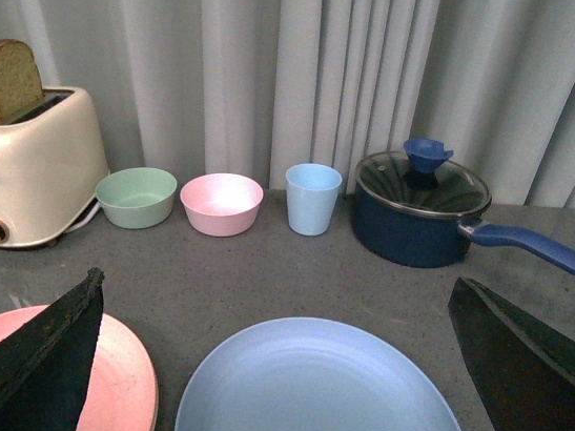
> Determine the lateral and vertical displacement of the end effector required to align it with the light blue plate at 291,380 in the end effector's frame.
right: 4.0 cm and down: 27.2 cm
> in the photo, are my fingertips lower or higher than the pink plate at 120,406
higher
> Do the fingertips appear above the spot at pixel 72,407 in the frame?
yes
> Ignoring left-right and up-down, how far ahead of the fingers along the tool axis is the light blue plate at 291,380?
approximately 17.4 cm
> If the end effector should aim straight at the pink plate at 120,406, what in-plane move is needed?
left: 10.9 cm and down: 26.2 cm
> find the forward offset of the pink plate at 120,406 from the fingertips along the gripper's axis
approximately 13.9 cm
